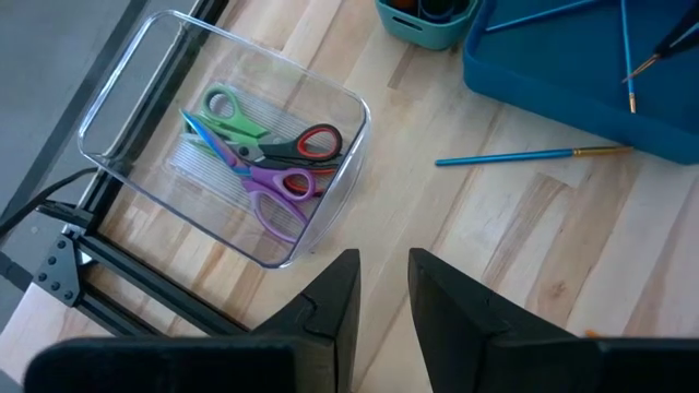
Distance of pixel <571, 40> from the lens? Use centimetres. 36.3 cm
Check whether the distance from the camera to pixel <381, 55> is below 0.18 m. no
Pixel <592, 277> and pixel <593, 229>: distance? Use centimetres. 4.6 cm
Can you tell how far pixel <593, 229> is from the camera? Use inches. 13.2 in
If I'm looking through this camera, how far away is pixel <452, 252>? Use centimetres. 35.3 cm
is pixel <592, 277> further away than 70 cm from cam no
